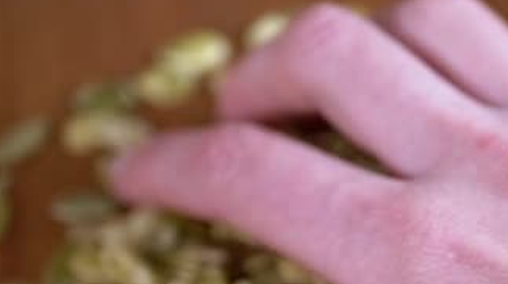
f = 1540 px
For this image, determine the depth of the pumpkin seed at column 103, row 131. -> 29.7 cm
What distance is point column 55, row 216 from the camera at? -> 28.8 cm
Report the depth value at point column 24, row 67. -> 31.1 cm
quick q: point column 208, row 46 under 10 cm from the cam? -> no
